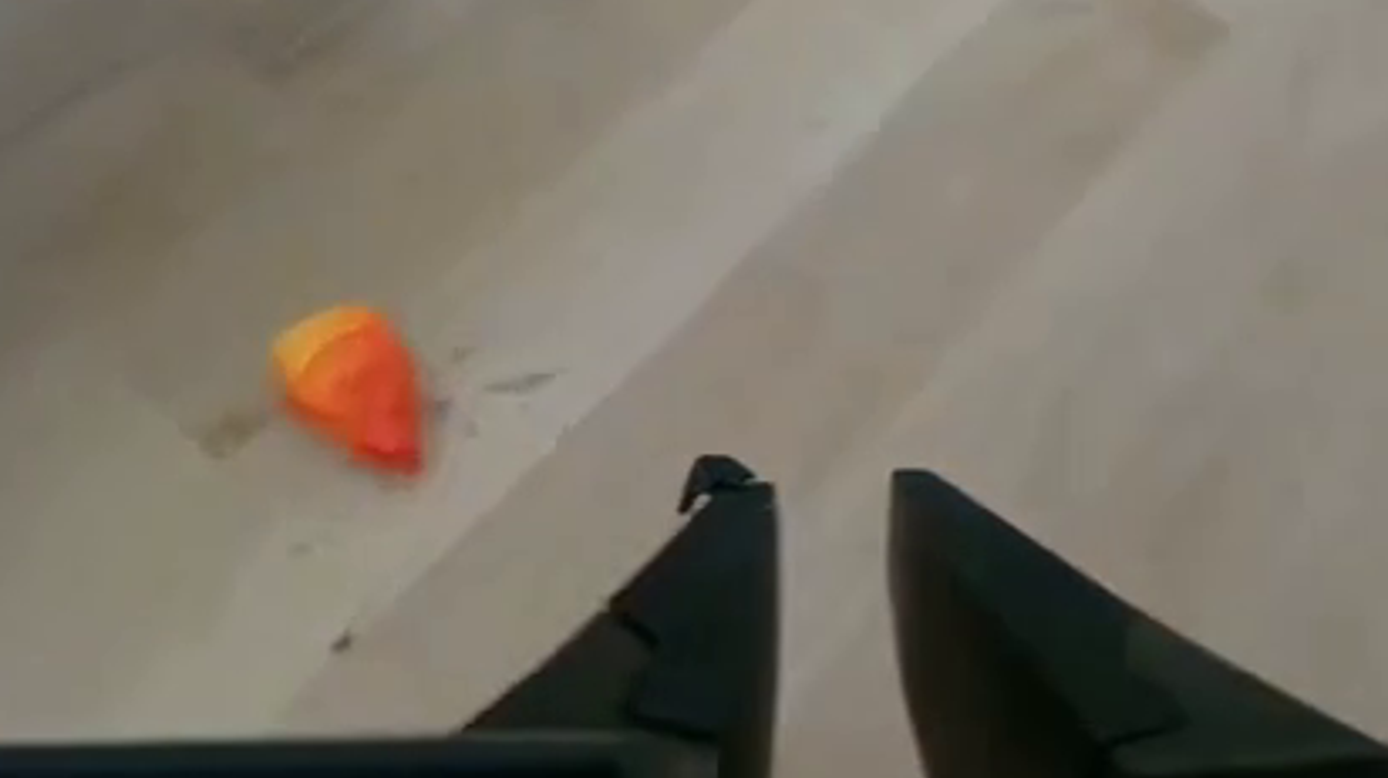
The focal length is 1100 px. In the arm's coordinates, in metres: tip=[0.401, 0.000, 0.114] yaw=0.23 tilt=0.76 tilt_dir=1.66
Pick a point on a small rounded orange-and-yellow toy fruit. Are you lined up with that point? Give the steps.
Small rounded orange-and-yellow toy fruit: at (348, 368)
Where the gripper would land, going straight down: (703, 644)
Error right in the image ≈ -0.071 m
Error up in the image ≈ 0.047 m
Image right, in the arm's axes = (cos(yaw), sin(yaw)) = (cos(0.23), sin(0.23)) = (0.974, 0.228)
Image up, in the arm's axes = (-sin(yaw), cos(yaw)) = (-0.228, 0.974)
Move = error right × image right + error up × image up = -0.071 × (0.974, 0.228) + 0.047 × (-0.228, 0.974) = (-0.080, 0.030) m
Goal = tip + move = (0.401, 0.000) + (-0.080, 0.030) = (0.321, 0.030) m
Length of the move = √((-0.080)² + 0.030²) = 0.085 m
Lined up (within 0.02 m)? 0.085 ≥ 0.02, so no
